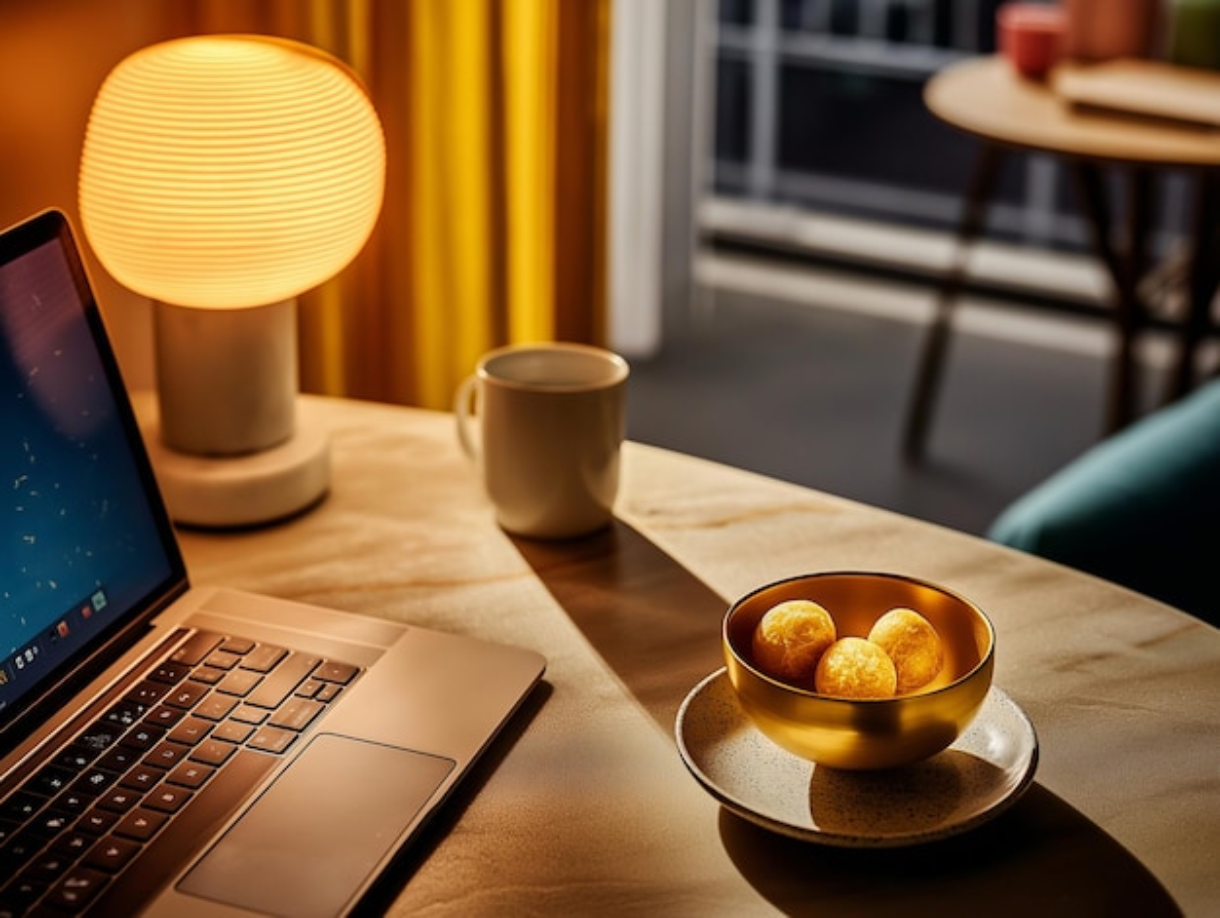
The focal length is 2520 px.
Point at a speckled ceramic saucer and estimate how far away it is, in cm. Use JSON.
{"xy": [856, 794], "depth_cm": 109.7}
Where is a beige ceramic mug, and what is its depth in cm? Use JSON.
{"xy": [546, 435], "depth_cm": 131.1}
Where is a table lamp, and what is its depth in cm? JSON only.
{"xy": [228, 250], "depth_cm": 129.7}
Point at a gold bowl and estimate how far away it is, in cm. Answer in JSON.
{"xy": [868, 716], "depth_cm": 106.4}
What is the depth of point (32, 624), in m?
1.137
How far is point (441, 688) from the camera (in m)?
1.180
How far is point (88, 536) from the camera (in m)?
1.183
